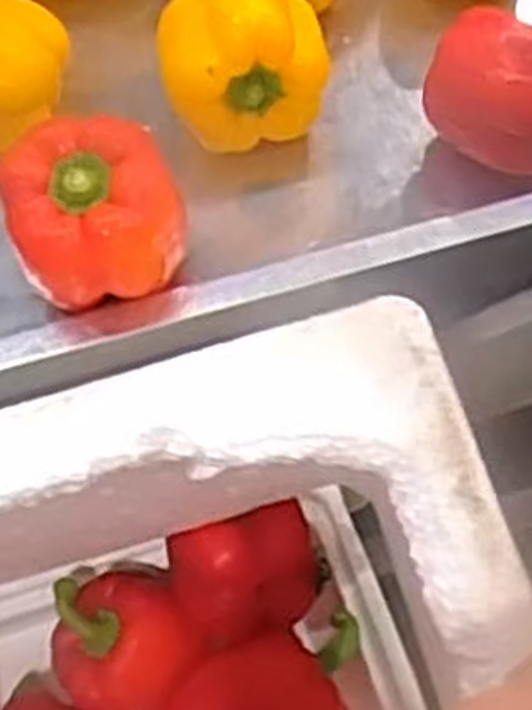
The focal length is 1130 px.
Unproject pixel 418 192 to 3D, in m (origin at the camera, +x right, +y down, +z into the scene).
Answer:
(0.087, -0.093, 0.639)

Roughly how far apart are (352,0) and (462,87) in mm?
161

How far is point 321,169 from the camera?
653 millimetres

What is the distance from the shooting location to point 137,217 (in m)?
0.55

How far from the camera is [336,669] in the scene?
679 millimetres

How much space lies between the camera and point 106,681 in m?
0.66

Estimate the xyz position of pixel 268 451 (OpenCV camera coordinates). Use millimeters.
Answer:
(1, 35, 413)

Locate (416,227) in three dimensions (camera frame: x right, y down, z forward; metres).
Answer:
(0.080, -0.068, 0.595)

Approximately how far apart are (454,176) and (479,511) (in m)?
0.28

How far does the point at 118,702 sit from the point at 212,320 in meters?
0.23

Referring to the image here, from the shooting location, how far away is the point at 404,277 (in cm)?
59.2

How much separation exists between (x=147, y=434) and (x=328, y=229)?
0.25m

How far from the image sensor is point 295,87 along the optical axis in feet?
2.02

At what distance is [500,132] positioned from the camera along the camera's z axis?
1.959ft

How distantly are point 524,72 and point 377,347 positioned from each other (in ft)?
0.78

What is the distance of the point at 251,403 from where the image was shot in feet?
1.37

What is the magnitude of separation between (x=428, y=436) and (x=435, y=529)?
33 mm

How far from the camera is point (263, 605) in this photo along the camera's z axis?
644 mm
